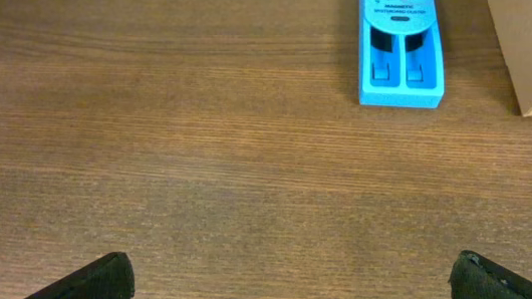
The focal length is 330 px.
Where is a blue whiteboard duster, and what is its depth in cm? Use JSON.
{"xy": [401, 49], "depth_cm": 22.1}
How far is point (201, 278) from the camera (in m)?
0.180
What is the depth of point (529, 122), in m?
0.216
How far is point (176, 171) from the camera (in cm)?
21.3
